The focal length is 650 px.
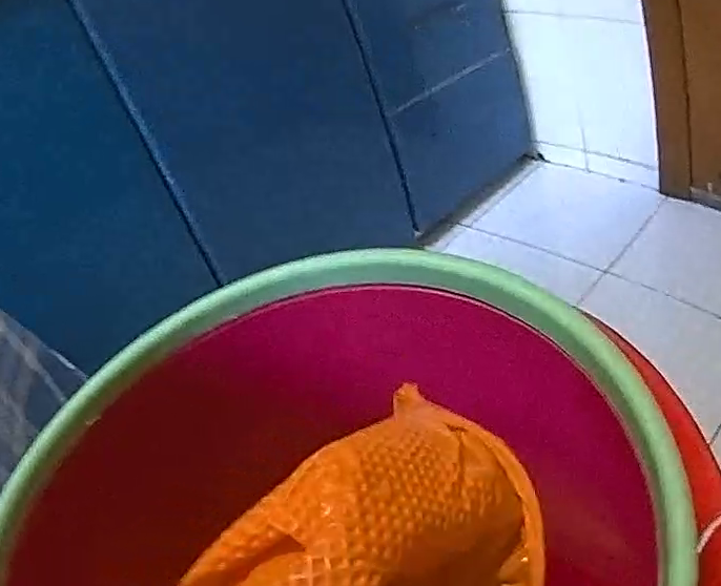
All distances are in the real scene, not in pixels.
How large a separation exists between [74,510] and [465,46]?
3.591 feet

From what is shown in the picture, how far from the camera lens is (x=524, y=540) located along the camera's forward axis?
13.2cm

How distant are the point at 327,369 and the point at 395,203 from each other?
0.839 metres

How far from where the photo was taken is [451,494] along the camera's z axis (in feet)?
0.392

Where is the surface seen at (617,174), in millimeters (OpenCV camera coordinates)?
(527, -264, 1249)

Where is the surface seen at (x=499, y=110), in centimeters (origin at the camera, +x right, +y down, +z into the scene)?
(27.9, -37.0, 123.6)

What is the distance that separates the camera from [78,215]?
2.389 feet

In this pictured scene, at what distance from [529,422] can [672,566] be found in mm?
105

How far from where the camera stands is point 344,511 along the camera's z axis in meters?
0.107

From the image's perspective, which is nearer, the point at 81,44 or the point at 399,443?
the point at 399,443

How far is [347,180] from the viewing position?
1017mm

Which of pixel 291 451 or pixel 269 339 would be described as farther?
pixel 291 451

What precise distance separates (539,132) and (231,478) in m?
1.206

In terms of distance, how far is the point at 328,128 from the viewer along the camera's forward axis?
964 millimetres

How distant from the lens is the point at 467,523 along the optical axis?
11.9cm

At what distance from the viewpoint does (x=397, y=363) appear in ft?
0.933

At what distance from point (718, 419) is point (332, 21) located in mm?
768

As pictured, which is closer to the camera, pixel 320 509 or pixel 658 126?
pixel 320 509

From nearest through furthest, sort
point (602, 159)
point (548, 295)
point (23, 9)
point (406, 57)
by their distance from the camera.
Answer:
point (548, 295)
point (23, 9)
point (406, 57)
point (602, 159)

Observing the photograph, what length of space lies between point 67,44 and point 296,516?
72.2 centimetres

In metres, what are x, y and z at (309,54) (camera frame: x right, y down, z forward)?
(-0.063, -0.354, 0.902)

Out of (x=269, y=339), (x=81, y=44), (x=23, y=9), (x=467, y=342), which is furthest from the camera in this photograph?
(x=81, y=44)

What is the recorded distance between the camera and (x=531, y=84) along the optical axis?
4.135 ft
